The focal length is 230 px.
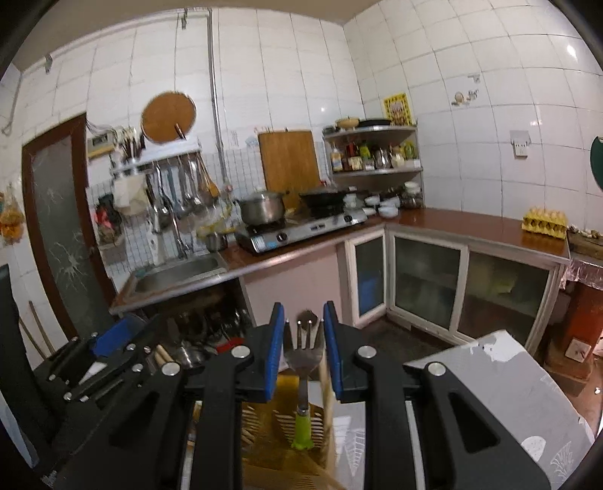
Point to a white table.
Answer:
[509, 396]

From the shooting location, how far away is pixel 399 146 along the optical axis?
160.1 cm

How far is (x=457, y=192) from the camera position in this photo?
1.368 metres

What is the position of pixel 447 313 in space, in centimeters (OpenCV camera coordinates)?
(83.9, 37.9, 111.1)

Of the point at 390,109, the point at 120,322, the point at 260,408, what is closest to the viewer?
the point at 120,322

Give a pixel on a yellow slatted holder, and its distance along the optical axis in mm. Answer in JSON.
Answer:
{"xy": [279, 418], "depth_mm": 206}

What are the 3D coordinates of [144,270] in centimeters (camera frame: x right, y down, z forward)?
(-94.1, 13.4, 114.8)

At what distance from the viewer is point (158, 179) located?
113.4cm

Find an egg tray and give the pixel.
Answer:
(545, 222)

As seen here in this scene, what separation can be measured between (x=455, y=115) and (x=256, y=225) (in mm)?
1544

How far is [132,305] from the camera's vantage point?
74.3cm

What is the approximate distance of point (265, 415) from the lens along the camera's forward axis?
203 millimetres

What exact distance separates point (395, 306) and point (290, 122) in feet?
5.006

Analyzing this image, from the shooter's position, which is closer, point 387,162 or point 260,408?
point 260,408

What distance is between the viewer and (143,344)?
124mm

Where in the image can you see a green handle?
(303, 431)

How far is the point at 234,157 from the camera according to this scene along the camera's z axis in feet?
4.616

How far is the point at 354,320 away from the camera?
139.7 centimetres

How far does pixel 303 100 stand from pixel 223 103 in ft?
2.081

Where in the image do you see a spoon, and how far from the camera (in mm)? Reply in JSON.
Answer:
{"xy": [304, 360], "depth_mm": 116}

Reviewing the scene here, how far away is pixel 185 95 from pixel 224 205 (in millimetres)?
818

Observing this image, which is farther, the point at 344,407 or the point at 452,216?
the point at 452,216
